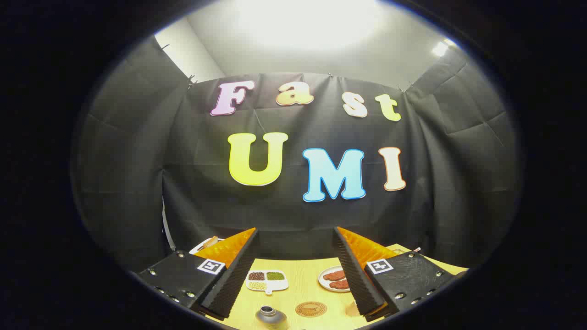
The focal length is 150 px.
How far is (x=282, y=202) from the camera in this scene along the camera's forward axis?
695mm

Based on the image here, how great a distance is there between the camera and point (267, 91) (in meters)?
0.831

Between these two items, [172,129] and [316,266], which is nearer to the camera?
[316,266]

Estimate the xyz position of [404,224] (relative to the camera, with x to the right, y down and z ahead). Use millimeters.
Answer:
(689, 400, 730)

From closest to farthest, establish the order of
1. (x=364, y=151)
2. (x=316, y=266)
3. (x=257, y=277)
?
(x=257, y=277) < (x=316, y=266) < (x=364, y=151)

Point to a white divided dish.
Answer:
(267, 279)

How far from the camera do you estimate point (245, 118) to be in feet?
2.536

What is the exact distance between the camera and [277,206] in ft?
2.267

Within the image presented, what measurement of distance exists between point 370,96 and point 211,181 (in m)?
1.233

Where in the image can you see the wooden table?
[303, 286]

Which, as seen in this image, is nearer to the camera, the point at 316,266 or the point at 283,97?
the point at 316,266

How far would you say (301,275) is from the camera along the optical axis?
485mm

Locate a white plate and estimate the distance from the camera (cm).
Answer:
(334, 278), 40.5 cm

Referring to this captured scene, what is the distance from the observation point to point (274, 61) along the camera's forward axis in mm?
1398

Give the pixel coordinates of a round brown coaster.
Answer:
(311, 309)

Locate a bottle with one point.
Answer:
(270,316)

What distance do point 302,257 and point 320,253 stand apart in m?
0.095

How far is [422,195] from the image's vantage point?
2.458 ft

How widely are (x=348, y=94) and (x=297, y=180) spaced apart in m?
0.769

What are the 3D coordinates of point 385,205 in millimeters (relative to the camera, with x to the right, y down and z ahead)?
(504, 228, 737)

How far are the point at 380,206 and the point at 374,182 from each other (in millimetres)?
160

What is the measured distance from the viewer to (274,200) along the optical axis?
0.694 meters
